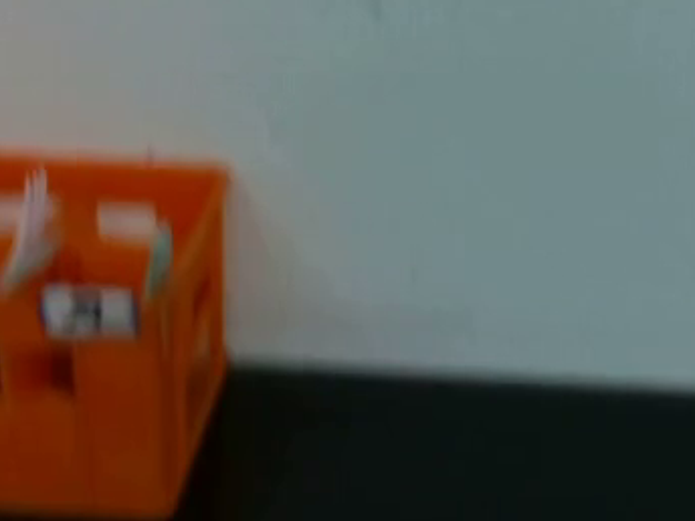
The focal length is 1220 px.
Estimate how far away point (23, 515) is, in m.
0.57
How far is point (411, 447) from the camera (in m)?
0.63
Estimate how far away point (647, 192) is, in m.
0.64
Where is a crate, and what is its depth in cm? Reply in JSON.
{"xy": [91, 427], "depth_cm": 54.9}
